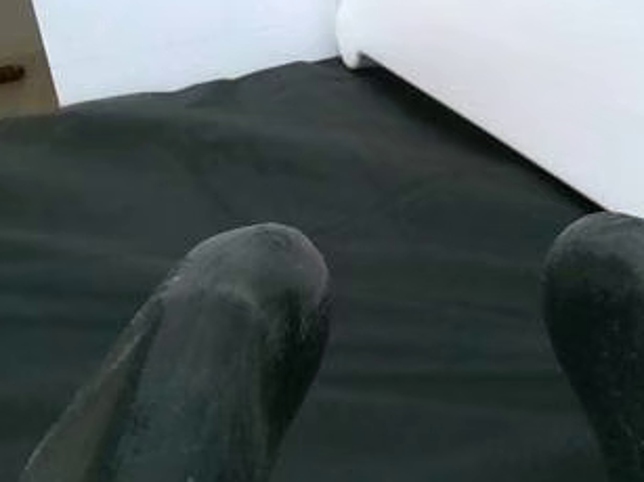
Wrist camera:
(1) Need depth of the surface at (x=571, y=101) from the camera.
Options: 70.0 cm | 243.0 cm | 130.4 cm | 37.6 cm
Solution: 37.6 cm
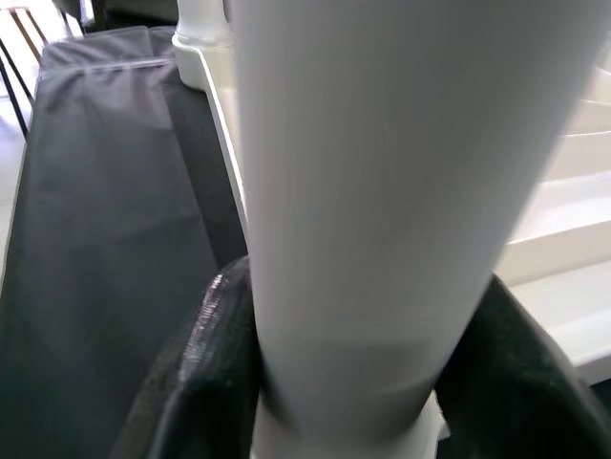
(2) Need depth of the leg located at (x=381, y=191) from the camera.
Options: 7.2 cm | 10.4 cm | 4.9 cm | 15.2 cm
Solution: 4.9 cm
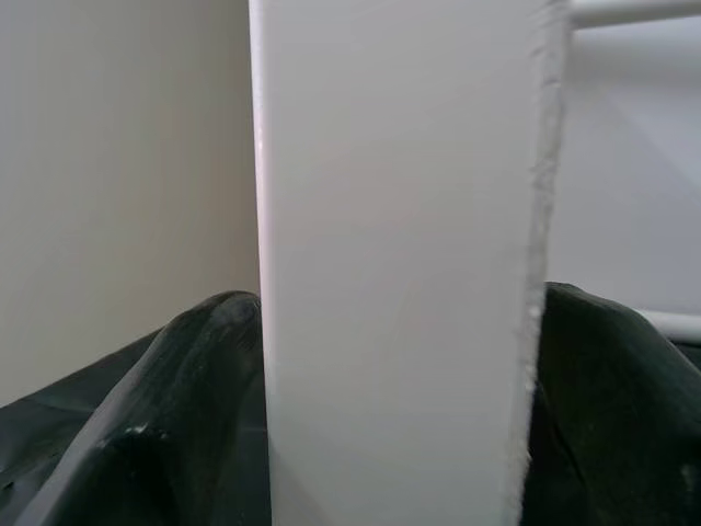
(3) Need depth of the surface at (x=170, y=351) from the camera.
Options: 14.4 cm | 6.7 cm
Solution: 6.7 cm
